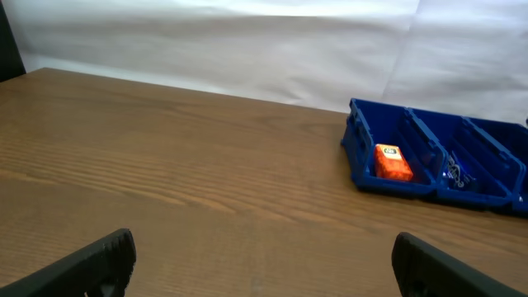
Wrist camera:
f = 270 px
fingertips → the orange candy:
32.8cm.
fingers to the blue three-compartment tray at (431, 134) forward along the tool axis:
28.7cm.
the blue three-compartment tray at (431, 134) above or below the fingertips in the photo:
Above.
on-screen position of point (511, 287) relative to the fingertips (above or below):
Below.
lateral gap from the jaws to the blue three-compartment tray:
Right by 22.6cm.
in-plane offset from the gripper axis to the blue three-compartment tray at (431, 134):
Right by 22.6cm, down by 7.5cm.
